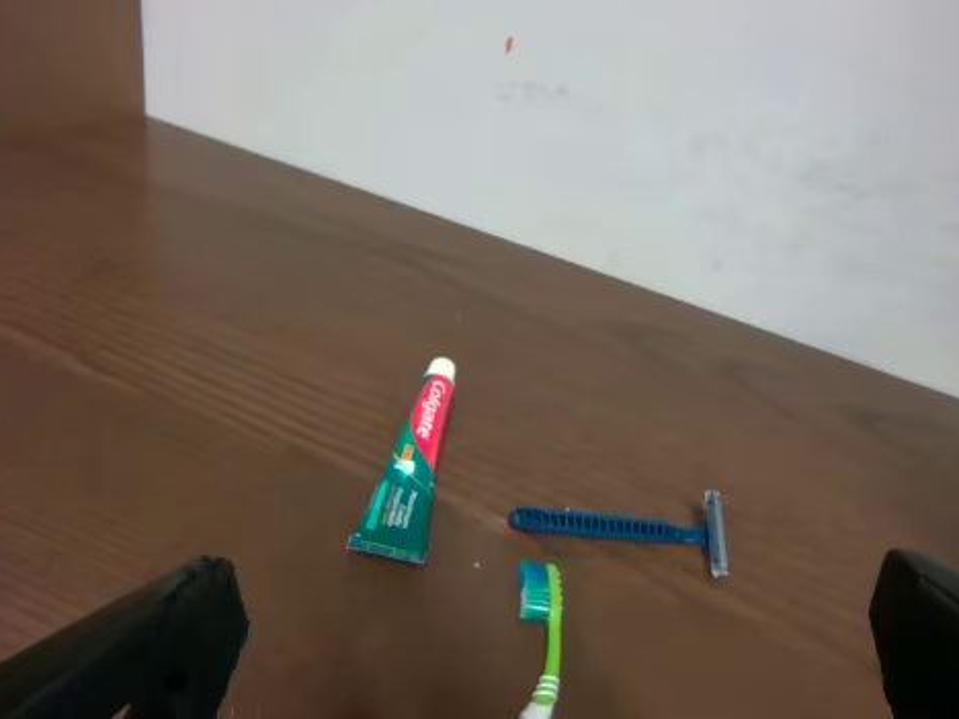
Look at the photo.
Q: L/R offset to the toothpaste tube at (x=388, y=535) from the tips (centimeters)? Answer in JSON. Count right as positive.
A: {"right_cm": -6.8}
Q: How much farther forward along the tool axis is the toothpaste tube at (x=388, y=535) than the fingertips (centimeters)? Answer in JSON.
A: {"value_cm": 15.9}
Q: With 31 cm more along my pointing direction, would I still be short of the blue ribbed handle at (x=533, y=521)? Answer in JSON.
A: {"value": false}
